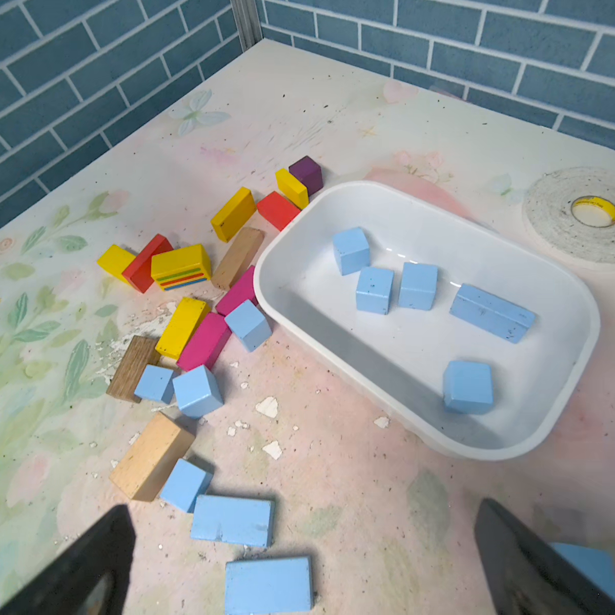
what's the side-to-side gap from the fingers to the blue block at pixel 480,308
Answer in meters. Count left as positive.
-0.156
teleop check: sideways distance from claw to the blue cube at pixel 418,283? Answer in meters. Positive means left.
-0.109
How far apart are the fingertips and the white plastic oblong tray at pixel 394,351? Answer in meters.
0.241
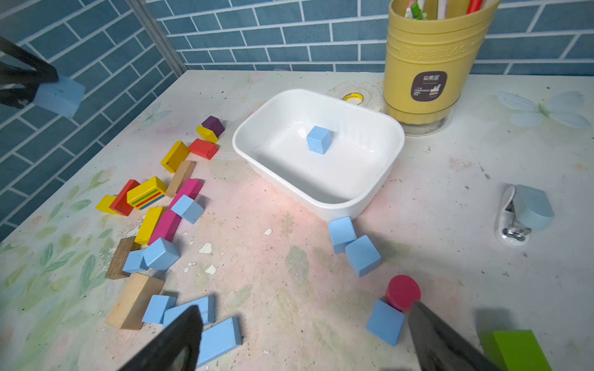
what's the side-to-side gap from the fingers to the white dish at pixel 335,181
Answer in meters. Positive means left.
-0.054
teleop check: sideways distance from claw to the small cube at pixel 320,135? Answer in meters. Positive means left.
-0.032
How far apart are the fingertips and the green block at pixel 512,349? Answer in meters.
0.207
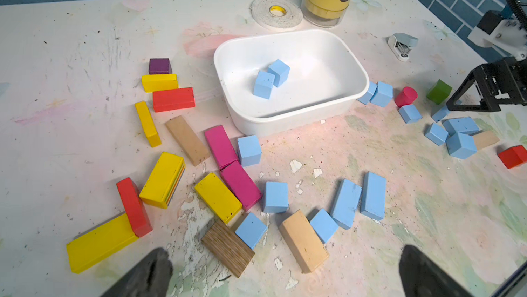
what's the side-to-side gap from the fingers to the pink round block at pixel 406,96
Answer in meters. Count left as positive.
-0.233
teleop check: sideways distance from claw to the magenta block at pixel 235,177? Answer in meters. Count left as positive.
0.063
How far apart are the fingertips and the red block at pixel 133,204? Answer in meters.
0.242
